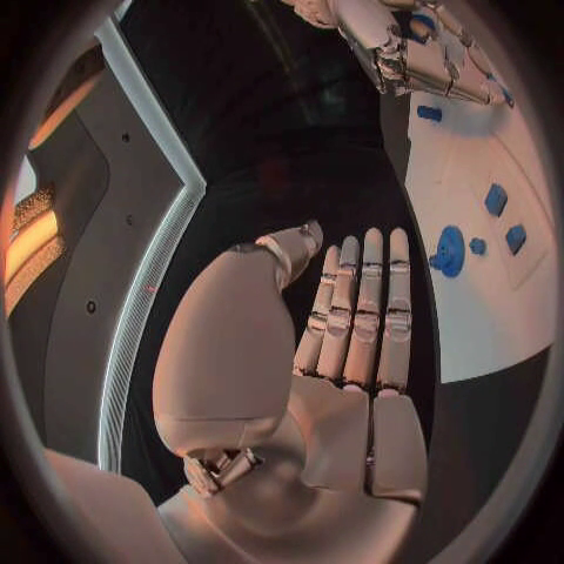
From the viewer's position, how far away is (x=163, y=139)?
1.255 metres

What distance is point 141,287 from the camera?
3.493 feet

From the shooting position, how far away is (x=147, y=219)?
1192 millimetres

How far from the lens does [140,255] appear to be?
44.19 inches

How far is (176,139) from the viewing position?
1.413 meters

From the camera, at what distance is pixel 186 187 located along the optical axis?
1.583m

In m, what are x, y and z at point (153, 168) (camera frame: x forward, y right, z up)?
(1.209, -1.403, 0.979)

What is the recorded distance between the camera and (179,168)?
1502mm

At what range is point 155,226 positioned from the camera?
1260 millimetres

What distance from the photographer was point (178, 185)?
149.9cm
